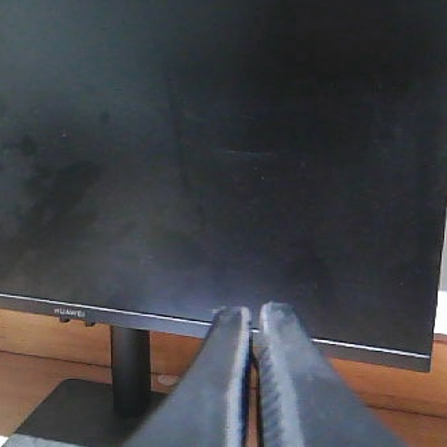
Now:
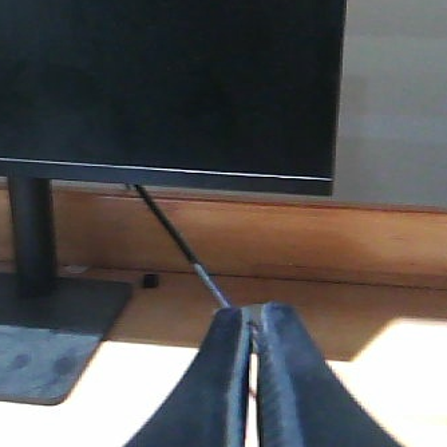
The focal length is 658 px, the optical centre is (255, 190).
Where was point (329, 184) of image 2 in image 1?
[428, 361]
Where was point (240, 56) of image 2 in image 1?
[339, 233]
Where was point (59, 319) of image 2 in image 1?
hidden
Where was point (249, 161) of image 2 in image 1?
[345, 330]
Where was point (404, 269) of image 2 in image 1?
out of view
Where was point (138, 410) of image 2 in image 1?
out of view
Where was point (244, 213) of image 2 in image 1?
hidden
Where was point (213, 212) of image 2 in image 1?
hidden
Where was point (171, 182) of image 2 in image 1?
hidden
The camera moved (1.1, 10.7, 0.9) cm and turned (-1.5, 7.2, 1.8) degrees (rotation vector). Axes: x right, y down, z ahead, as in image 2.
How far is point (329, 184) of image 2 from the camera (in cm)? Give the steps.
Same point in image 1: (428, 361)
Lens distortion: small
Corrected for the turn = (428, 361) rotated by (1.5, -7.2, -1.8) degrees = (346, 335)
Disparity in y = 335 − 184 = 151 px
Pixels from centre = 335 − 190 = 145 px
Depth = (focal length × move down − pixels from centre × move ahead) ÷ disparity = (658 × 10.7 − 145 × 0.9) ÷ 151 = (7040.6 − 130.5) ÷ 151 = 6910.1 ÷ 151 = 45.8 cm
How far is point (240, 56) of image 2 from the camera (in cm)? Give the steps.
Same point in image 1: (339, 233)
Lens distortion: small
Corrected for the turn = (339, 233) rotated by (1.5, -7.2, -1.8) degrees = (257, 214)
Disparity in y = 214 − 56 = 158 px
Pixels from centre = 214 − 190 = 24 px
Depth = (focal length × move down − pixels from centre × move ahead) ÷ disparity = (658 × 10.7 − 24 × 0.9) ÷ 158 = (7040.6 − 21.6) ÷ 158 = 7019 ÷ 158 = 44.4 cm
